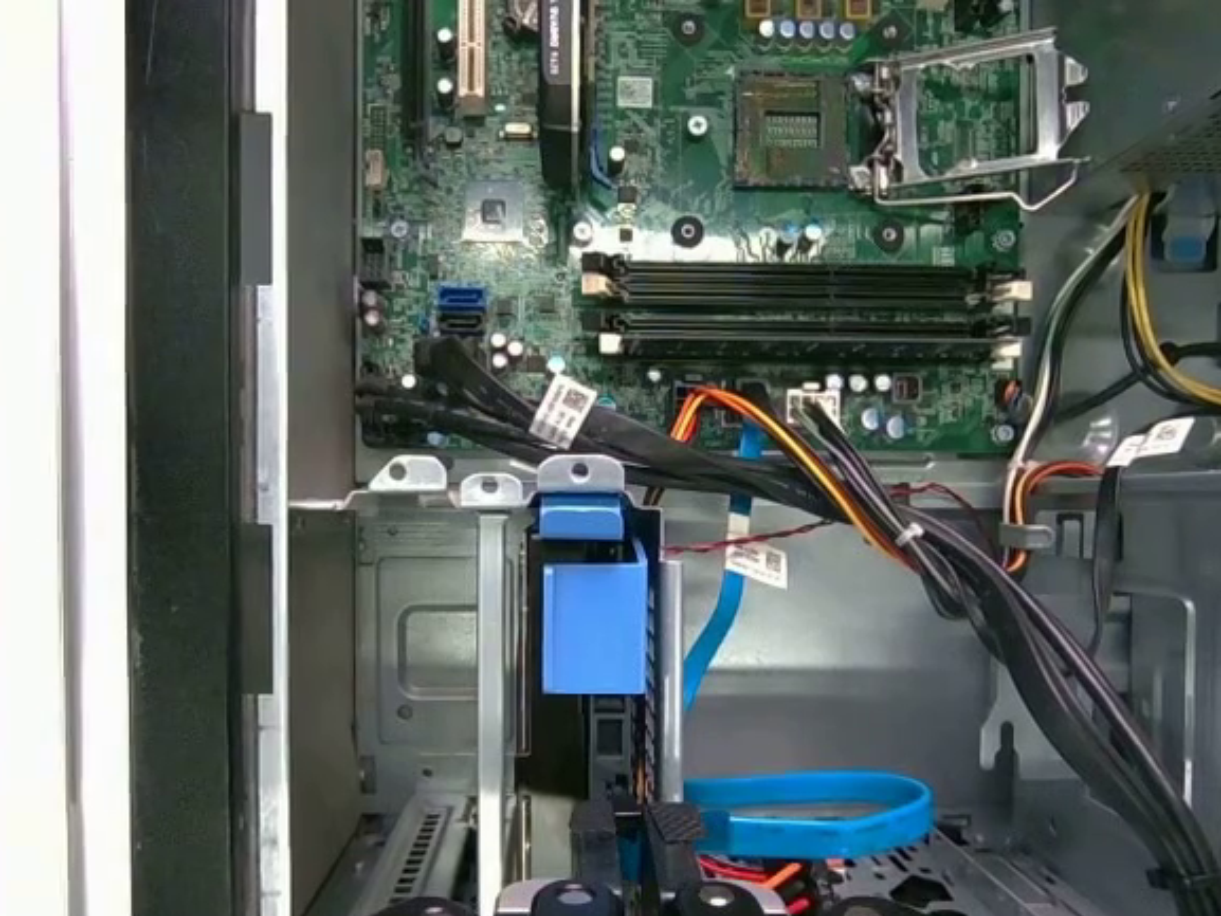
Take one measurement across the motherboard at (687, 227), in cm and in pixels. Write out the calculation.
Real span ≈ 24.4 cm
Edge pixels: (360, 227), (1018, 227)
Span in the image = 1018 - 360 = 658 px
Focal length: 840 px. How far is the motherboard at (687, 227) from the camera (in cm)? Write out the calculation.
Depth = focal length × real span / span in the image = 840 × 24.4 / 658 = 31.1 cm
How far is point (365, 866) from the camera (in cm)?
27.3
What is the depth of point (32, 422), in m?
0.323
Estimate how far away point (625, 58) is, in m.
0.308
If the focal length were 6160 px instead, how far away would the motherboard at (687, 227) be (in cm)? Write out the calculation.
Depth = focal length × real span / span in the image = 6160 × 24.4 / 658 = 228.4 cm
